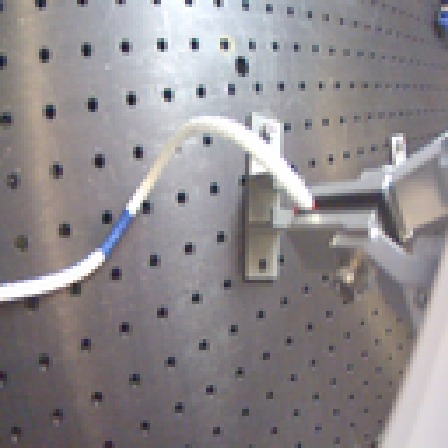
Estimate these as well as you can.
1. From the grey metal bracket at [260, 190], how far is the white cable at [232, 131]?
123 millimeters
